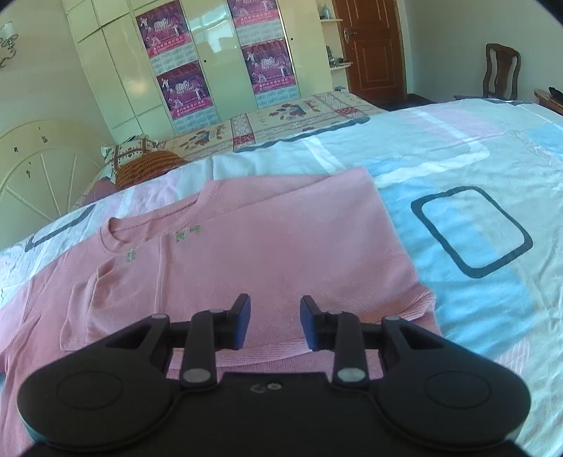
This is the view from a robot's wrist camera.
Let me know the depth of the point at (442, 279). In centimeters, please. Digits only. 17.4
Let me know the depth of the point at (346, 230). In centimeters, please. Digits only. 22.5
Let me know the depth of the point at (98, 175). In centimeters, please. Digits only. 145.7
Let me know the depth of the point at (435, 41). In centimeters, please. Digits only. 176.3
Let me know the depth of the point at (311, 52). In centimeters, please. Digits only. 184.5
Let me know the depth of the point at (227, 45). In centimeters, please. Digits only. 167.7
